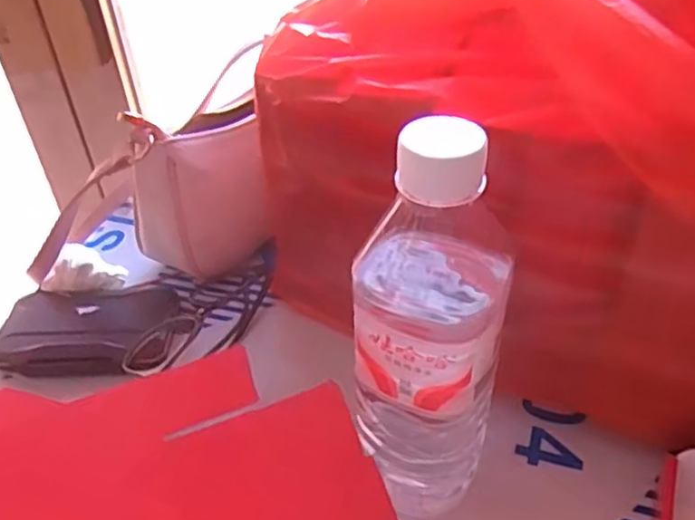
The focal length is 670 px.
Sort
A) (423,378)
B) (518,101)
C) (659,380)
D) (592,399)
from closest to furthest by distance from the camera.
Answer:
(423,378) → (518,101) → (659,380) → (592,399)

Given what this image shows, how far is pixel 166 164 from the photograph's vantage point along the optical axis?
0.46 m

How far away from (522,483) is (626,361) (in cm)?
9.1

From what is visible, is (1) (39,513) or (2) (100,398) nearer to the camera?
(1) (39,513)

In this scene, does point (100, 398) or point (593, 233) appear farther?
point (100, 398)

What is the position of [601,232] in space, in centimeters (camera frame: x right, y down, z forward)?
(12.8, -1.4, 34.3)

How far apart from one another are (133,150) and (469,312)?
29.1 cm

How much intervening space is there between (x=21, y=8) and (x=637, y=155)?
72.3 cm

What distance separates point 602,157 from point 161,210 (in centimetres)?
30.3

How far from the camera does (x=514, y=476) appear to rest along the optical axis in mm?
388

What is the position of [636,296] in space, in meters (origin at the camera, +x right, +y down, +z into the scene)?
(0.149, 0.019, 0.352)

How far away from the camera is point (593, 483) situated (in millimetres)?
385

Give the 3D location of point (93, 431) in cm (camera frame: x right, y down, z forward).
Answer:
(-14.7, 10.0, 38.0)

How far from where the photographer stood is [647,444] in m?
0.40

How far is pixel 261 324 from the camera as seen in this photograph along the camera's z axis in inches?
19.39

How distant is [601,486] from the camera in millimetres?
383

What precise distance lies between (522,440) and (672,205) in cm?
17.1

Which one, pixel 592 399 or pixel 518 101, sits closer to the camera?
pixel 518 101

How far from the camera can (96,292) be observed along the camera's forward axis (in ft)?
1.68

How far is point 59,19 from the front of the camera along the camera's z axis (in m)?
0.76

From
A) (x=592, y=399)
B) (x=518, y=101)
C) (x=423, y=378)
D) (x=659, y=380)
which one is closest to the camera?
(x=423, y=378)

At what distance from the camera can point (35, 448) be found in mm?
380

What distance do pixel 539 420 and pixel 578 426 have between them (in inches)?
0.90
